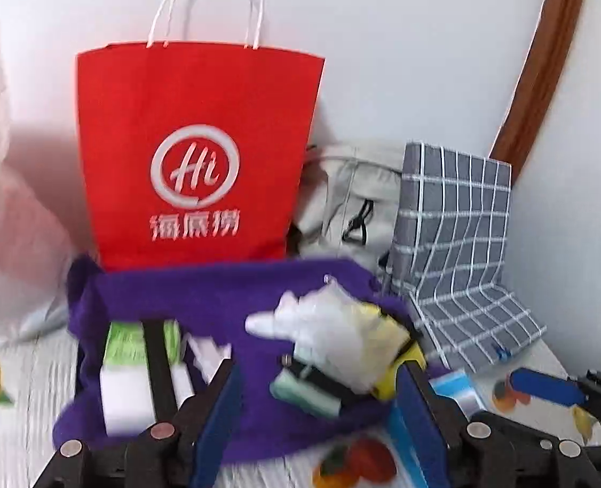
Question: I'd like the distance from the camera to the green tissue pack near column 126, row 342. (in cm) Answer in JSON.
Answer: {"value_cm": 26.6}

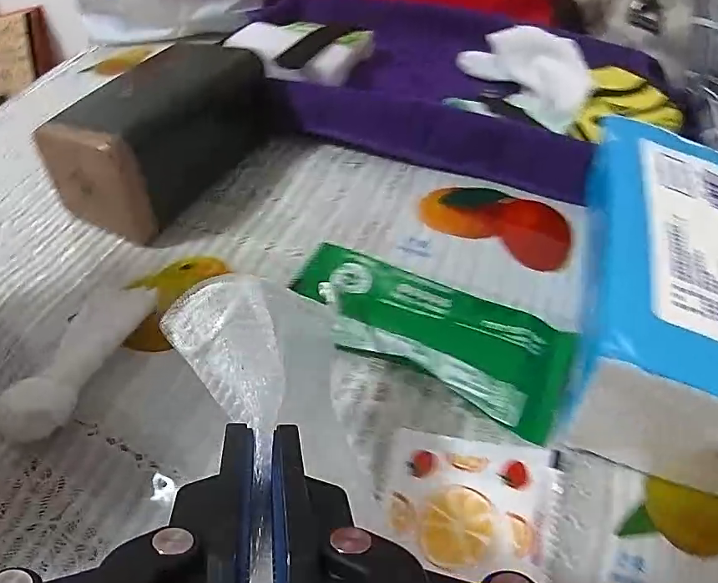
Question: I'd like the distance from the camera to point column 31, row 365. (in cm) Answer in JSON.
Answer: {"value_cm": 19.7}

